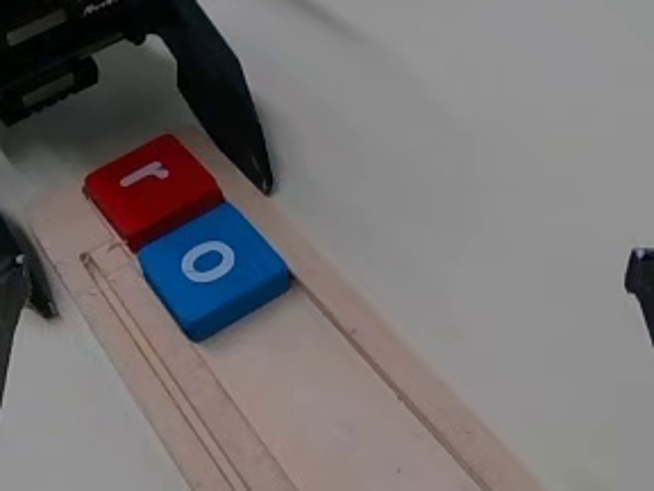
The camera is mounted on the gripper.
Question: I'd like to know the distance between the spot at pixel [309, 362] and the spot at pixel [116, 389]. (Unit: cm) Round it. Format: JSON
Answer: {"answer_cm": 5}

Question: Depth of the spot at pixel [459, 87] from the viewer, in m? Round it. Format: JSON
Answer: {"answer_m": 0.29}

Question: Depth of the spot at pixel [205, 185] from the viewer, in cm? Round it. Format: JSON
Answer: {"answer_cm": 25}

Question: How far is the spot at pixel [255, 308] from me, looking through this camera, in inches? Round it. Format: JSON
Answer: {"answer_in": 9}

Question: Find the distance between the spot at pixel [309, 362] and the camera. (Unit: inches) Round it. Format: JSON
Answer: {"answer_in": 9}

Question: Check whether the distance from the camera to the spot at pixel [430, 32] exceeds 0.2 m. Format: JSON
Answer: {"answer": true}

